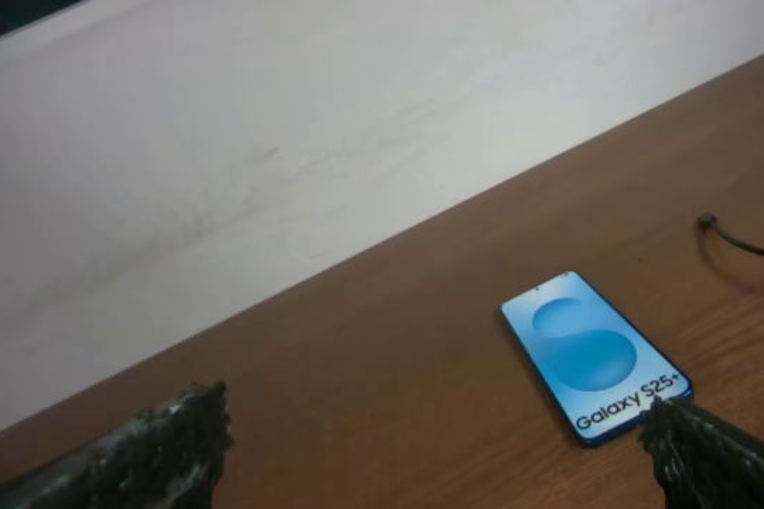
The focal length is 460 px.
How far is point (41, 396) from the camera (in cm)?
60.8
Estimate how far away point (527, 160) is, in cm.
65.0
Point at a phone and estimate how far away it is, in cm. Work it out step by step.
Location: (604, 368)
Opposite edges: (545, 381), (633, 327)
Size in the image = √((633 - 545)² + (381 - 327)²) = 103 px
True size ≈ 7.3 cm
Depth = focal length · true size / size in the image = 460 · 7.3 / 103 = 32.6 cm
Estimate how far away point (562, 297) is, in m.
0.379
